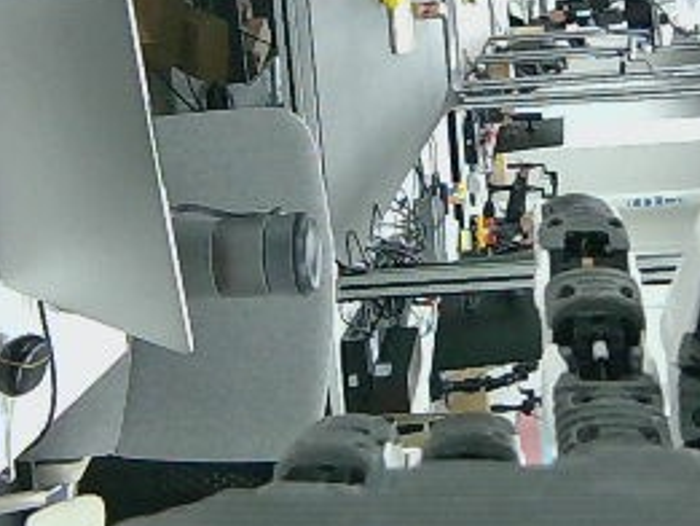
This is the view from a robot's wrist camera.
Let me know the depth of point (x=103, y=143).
847 millimeters
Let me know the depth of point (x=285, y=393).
1290 millimeters
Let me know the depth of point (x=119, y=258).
885 millimeters
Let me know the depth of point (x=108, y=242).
882 millimeters
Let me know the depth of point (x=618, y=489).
98 millimeters
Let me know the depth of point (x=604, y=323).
200 millimeters
